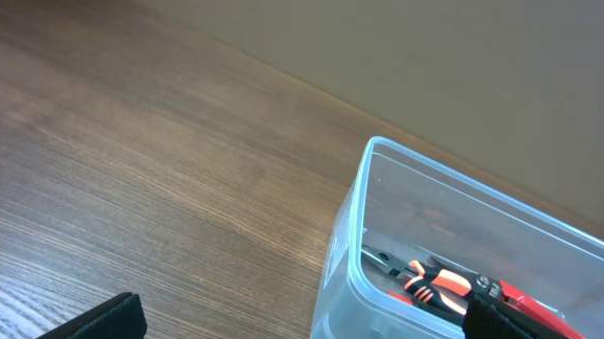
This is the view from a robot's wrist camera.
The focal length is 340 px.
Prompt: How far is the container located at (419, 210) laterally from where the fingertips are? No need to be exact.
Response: Right: 12 cm

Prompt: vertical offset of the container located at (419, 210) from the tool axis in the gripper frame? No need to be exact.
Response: Down: 11 cm

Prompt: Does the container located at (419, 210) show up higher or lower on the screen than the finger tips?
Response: Higher

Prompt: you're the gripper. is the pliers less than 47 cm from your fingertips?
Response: Yes

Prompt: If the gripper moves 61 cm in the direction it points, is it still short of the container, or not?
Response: No

